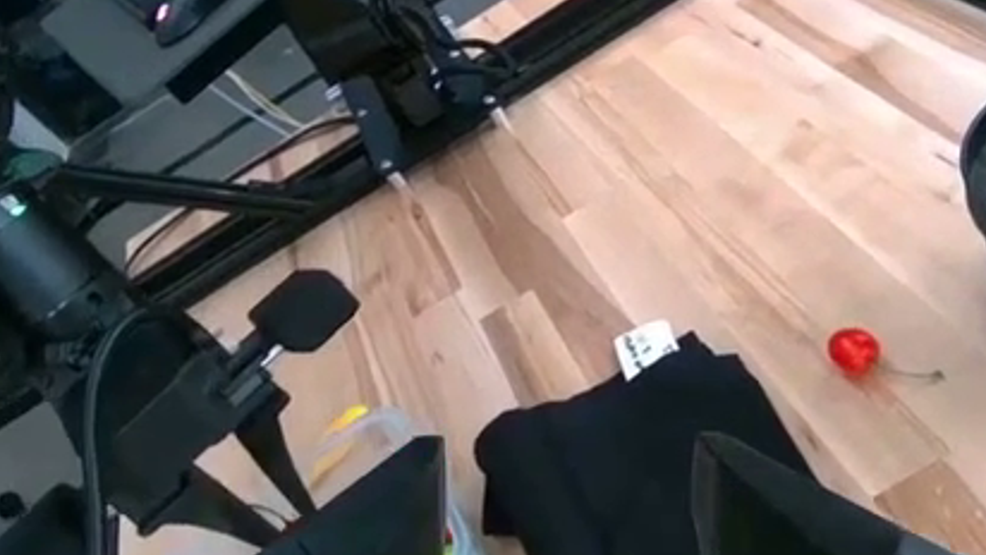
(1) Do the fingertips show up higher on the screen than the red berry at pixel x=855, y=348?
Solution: No.
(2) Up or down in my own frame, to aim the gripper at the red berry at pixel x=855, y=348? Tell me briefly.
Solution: You'd move down.
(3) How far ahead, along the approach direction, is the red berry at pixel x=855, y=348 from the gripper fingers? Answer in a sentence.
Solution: Ignoring sideways offset, the red berry at pixel x=855, y=348 is ahead of the fingertips along the gripper's axis by 278 millimetres.
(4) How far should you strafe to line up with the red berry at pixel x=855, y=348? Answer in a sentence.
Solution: The left/right displacement of the red berry at pixel x=855, y=348 relative to the tool tip is 170 millimetres right.
